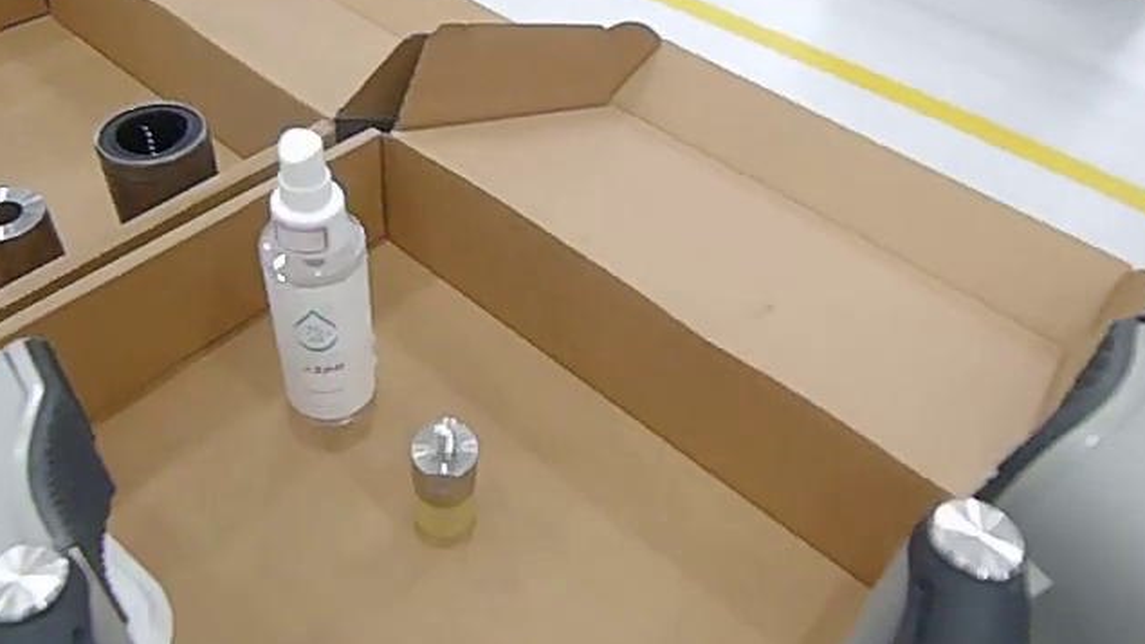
breadth of the bottle: 0.038 metres
